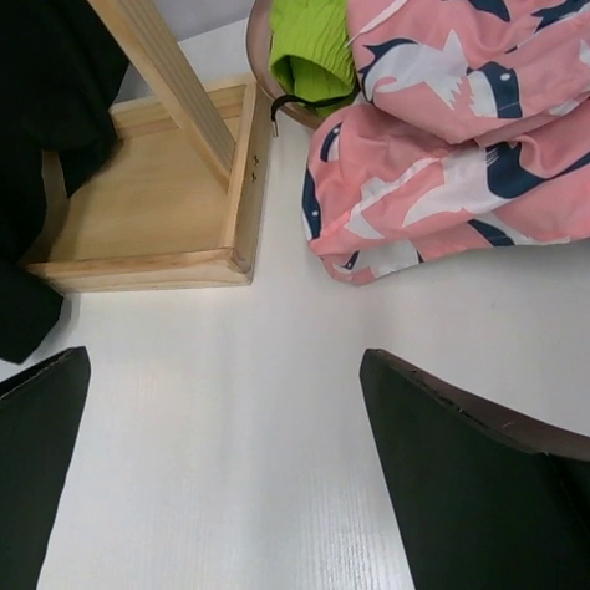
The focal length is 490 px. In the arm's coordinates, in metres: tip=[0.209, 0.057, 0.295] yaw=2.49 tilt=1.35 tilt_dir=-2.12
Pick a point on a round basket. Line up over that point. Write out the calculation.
Round basket: at (258, 69)
Going straight down, the gripper lands at: (367, 455)
Gap right in the image ≈ -0.039 m
Gap up in the image ≈ 0.320 m
Image right, in the arm's axes = (cos(yaw), sin(yaw)) = (cos(2.49), sin(2.49)) = (-0.795, 0.606)
Image up, in the arm's axes = (-sin(yaw), cos(yaw)) = (-0.606, -0.795)
Move = gap right · image right + gap up · image up = -0.039 · (-0.795, 0.606) + 0.320 · (-0.606, -0.795) = (-0.163, -0.278) m
New position = tip + move = (0.209, 0.057) + (-0.163, -0.278) = (0.046, -0.221) m
Length of the move = √((-0.163)² + (-0.278)²) = 0.322 m
Lined up to begin with (within 0.02 m)? 0.322 ≥ 0.02, so no
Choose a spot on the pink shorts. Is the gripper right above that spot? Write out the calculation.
Pink shorts: at (469, 130)
Going straight down, the gripper lands at: (367, 455)
Gap right in the image ≈ 0.103 m
Gap up in the image ≈ 0.163 m
Image right, in the arm's axes = (cos(yaw), sin(yaw)) = (cos(2.49), sin(2.49)) = (-0.795, 0.606)
Image up, in the arm's axes = (-sin(yaw), cos(yaw)) = (-0.606, -0.795)
Move = gap right · image right + gap up · image up = 0.103 · (-0.795, 0.606) + 0.163 · (-0.606, -0.795) = (-0.181, -0.067) m
New position = tip + move = (0.209, 0.057) + (-0.181, -0.067) = (0.028, -0.010) m
Length of the move = √((-0.181)² + (-0.067)²) = 0.193 m
Lined up (within 0.02 m)? 0.193 ≥ 0.02, so no
